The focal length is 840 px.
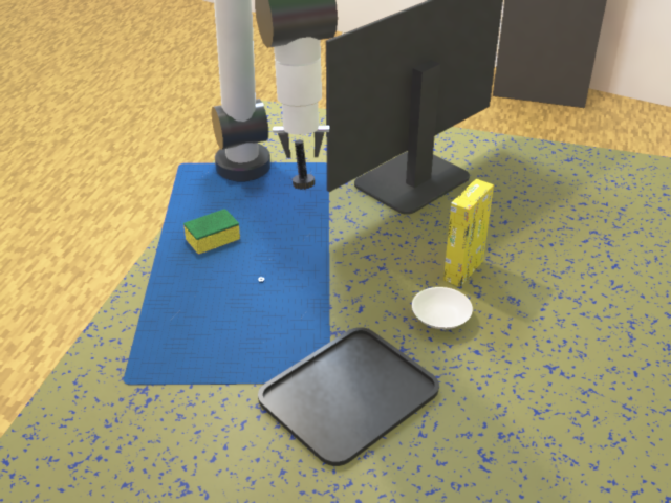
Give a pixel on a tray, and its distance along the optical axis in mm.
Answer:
[348,395], 1341 mm

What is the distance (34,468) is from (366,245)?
0.74 m

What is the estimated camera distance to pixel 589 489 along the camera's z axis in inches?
47.34

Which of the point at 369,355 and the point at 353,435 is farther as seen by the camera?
the point at 369,355

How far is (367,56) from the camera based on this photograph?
1.54 metres

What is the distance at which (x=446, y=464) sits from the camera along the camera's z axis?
1.24 m

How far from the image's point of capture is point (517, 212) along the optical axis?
5.735 ft

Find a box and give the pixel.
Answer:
[468, 232]

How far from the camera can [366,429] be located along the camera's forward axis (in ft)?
4.22

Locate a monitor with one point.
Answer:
(407, 97)

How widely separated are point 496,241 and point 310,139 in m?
0.55

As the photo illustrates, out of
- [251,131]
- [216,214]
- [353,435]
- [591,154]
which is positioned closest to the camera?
[353,435]

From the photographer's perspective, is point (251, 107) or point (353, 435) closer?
point (353, 435)

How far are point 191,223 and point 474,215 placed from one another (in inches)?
21.75

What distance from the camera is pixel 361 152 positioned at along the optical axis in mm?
1657

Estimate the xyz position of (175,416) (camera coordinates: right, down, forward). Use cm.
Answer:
(-25.0, 25.8, 131.0)

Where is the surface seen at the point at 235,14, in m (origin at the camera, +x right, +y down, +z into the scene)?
(-0.192, -0.454, 1.604)

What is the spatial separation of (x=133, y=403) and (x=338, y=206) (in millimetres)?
637

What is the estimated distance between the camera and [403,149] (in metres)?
1.75

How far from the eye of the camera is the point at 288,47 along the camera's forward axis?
4.166 feet

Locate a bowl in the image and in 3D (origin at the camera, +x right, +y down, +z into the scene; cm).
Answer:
(441, 307), at (19.1, 10.1, 150.6)
